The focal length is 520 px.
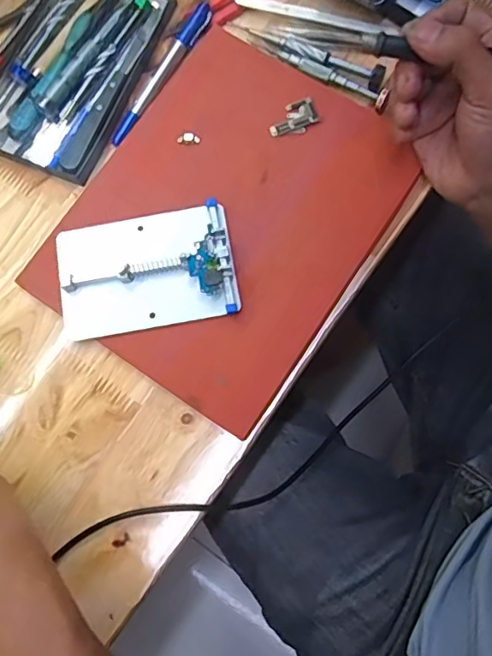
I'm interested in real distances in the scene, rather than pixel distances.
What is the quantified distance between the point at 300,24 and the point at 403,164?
0.14 m

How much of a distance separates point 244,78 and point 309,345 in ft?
0.68

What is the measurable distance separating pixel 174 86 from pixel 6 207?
155mm

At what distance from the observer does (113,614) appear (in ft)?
1.06

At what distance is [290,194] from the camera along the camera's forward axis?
1.215 ft

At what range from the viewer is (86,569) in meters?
0.33

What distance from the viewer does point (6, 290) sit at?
0.38 meters

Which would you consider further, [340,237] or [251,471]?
[251,471]

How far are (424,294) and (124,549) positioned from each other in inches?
15.14

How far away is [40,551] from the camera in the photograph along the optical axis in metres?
0.28

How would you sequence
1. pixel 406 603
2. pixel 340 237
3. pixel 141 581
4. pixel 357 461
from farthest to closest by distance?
pixel 357 461
pixel 406 603
pixel 340 237
pixel 141 581

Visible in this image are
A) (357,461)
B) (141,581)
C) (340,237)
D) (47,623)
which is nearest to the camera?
(47,623)

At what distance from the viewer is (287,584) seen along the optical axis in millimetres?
423

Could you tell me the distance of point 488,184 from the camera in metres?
0.33

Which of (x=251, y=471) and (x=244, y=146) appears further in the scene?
(x=251, y=471)

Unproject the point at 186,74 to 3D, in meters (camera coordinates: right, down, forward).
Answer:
(-0.045, -0.190, 0.393)

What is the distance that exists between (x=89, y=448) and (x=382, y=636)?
0.28m

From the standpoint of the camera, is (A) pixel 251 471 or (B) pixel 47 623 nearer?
(B) pixel 47 623

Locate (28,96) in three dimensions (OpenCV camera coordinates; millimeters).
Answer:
(-163, -174, 391)

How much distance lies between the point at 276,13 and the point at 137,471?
0.35 m

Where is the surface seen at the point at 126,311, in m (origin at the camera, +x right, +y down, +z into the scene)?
(-0.082, -0.011, 0.357)

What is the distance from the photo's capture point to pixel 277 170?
0.37 metres

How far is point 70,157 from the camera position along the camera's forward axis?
0.38 meters
